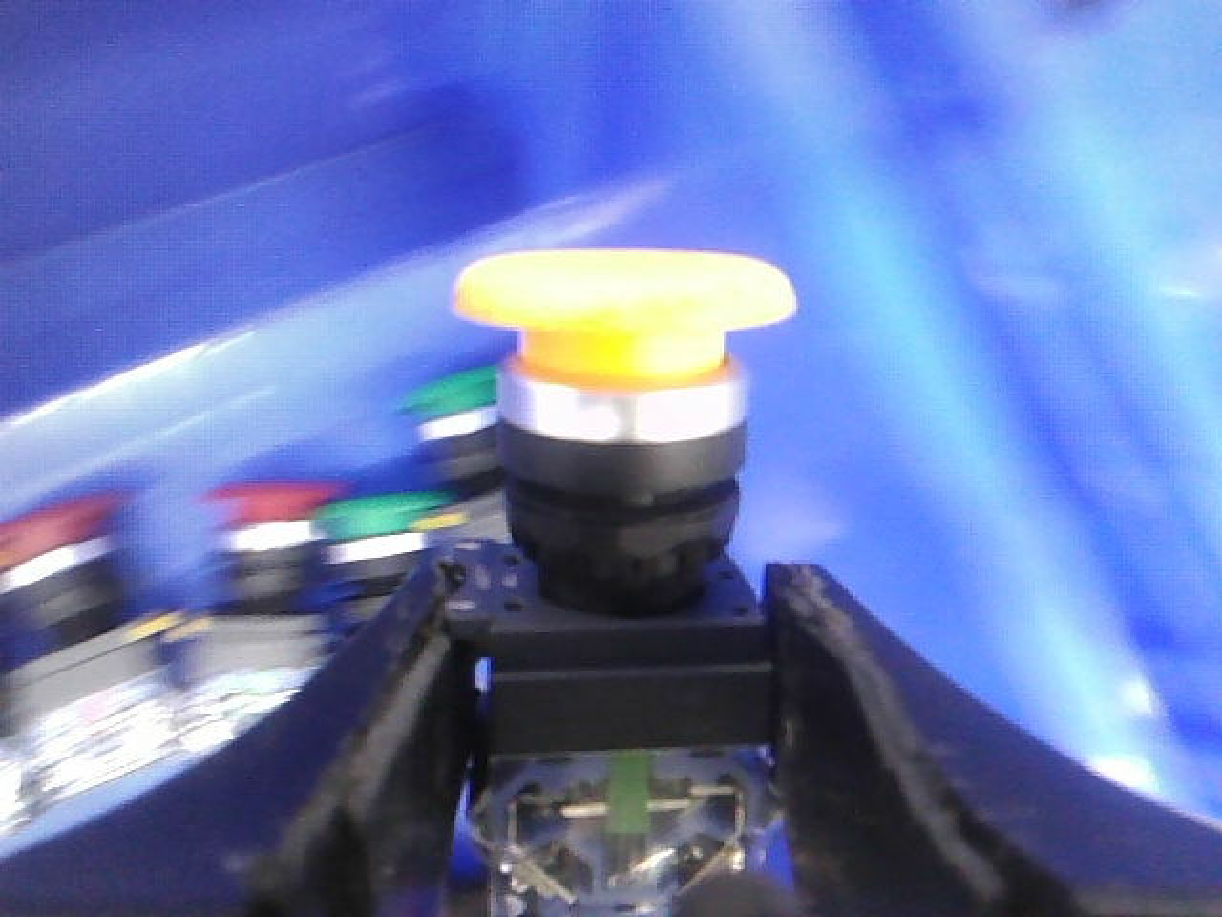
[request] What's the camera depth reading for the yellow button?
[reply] 0.096 m
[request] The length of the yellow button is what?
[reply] 0.035 m
